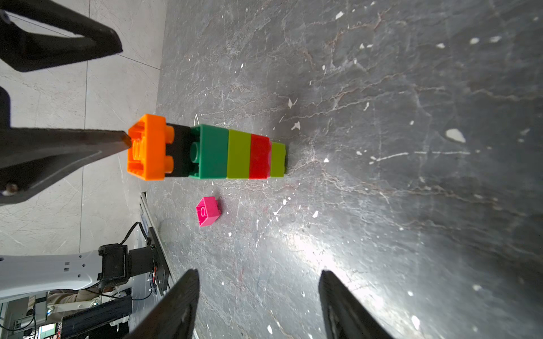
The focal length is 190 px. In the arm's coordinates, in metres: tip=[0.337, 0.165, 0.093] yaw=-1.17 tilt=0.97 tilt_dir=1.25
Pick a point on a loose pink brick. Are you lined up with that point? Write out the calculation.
Loose pink brick: pixel (207, 212)
Where the gripper would land if lowered vertically: (340, 248)
Gap right in the picture ≈ -0.185 m
Gap up in the picture ≈ 0.014 m
Picture right, in the arm's axes = (cos(yaw), sin(yaw)) = (cos(-1.17), sin(-1.17)) = (0.390, -0.921)
Picture up, in the arm's axes = (-sin(yaw), cos(yaw)) = (0.921, 0.390)
Move = gap right · picture right + gap up · picture up = -0.185 · (0.390, -0.921) + 0.014 · (0.921, 0.390) = (-0.059, 0.176) m
New position = tip + move = (0.337, 0.165) + (-0.059, 0.176) = (0.278, 0.341) m
Distance to move = √((-0.059)² + 0.176²) = 0.186 m
Lined up (within 0.02 m)? 0.186 ≥ 0.02, so no
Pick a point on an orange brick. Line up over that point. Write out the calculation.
Orange brick: pixel (147, 146)
Where the gripper would land if lowered vertically: (340, 248)
Gap right in the picture ≈ -0.038 m
Gap up in the picture ≈ 0.062 m
Picture right, in the arm's axes = (cos(yaw), sin(yaw)) = (cos(-1.17), sin(-1.17)) = (0.390, -0.921)
Picture up, in the arm's axes = (-sin(yaw), cos(yaw)) = (0.921, 0.390)
Move = gap right · picture right + gap up · picture up = -0.038 · (0.390, -0.921) + 0.062 · (0.921, 0.390) = (0.042, 0.059) m
New position = tip + move = (0.337, 0.165) + (0.042, 0.059) = (0.379, 0.224) m
Distance to move = √(0.042² + 0.059²) = 0.072 m
Already lined up (within 0.02 m)? 0.072 ≥ 0.02, so no
